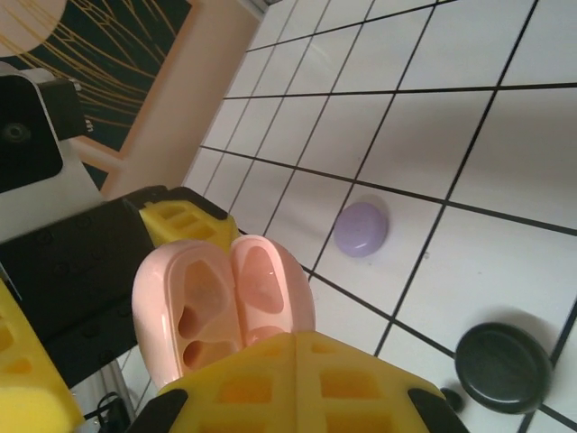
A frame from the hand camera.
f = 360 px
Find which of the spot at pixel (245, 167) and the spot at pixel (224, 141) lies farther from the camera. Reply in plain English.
The spot at pixel (224, 141) is further away.
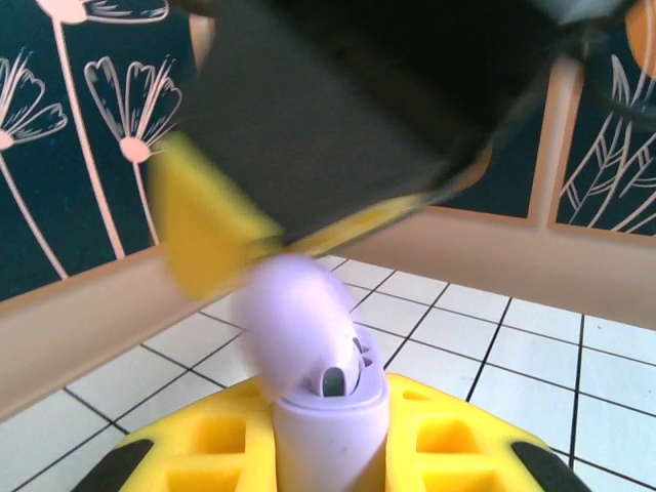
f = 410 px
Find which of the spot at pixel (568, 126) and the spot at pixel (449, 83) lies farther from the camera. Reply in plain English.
The spot at pixel (568, 126) is further away.
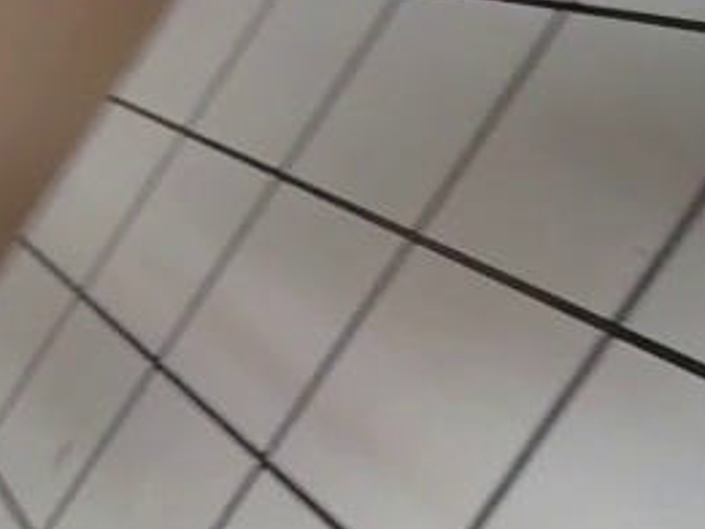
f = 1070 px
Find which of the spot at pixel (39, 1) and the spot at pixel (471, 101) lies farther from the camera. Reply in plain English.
The spot at pixel (39, 1) is further away.
